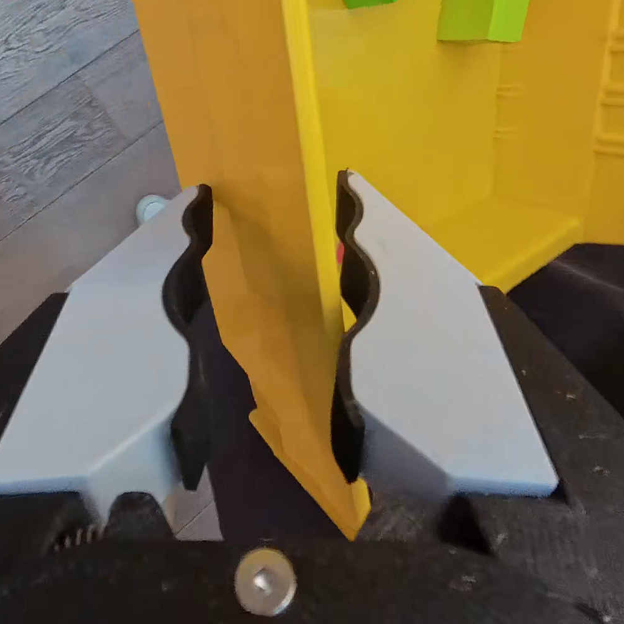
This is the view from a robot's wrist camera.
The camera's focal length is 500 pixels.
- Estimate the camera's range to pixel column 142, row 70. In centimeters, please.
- 91.8 centimetres.
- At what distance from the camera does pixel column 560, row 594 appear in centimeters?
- 6.0 centimetres.
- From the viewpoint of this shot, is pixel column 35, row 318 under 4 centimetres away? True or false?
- False.
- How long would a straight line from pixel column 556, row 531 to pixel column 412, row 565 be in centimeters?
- 2.0 centimetres.
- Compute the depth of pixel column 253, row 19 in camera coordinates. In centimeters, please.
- 9.0 centimetres.
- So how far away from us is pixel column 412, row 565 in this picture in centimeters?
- 5.7 centimetres.
